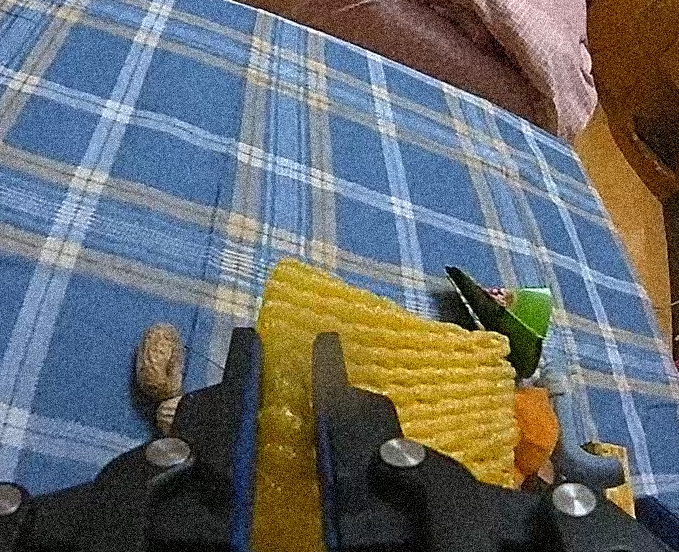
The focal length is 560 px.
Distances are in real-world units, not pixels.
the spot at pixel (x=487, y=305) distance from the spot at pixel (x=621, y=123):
267.1 centimeters
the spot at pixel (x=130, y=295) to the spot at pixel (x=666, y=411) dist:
32.1 centimeters
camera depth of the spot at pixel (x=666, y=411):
30.7 centimeters
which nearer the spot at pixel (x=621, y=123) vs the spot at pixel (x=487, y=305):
the spot at pixel (x=487, y=305)
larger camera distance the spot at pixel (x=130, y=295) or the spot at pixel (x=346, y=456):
the spot at pixel (x=130, y=295)
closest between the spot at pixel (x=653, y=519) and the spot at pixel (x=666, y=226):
the spot at pixel (x=653, y=519)
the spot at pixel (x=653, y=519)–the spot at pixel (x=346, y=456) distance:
23.5 centimeters
